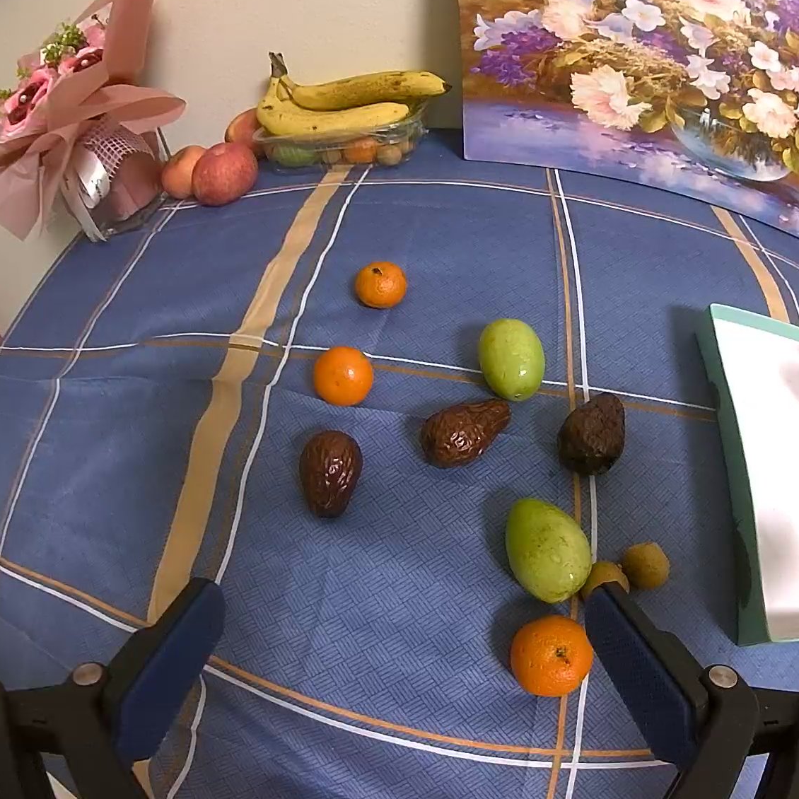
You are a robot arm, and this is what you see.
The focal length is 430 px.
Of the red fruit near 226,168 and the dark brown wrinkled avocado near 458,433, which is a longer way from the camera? the red fruit
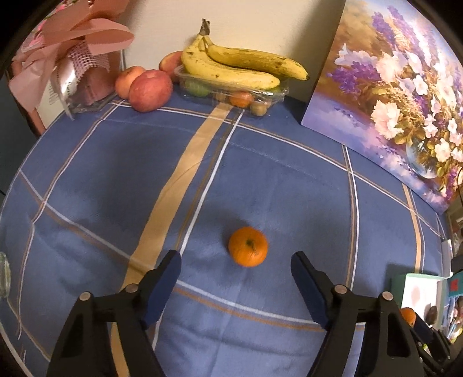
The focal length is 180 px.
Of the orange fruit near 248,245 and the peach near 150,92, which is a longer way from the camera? the peach
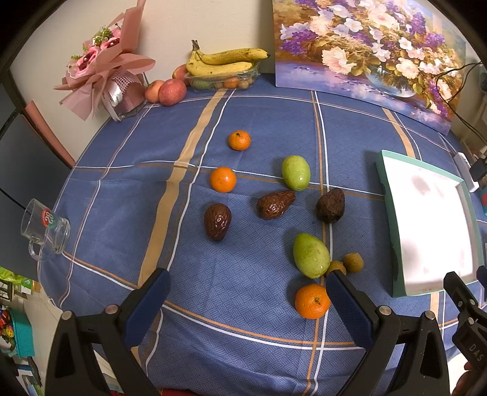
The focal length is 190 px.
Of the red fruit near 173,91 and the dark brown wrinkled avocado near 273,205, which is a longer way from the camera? the red fruit
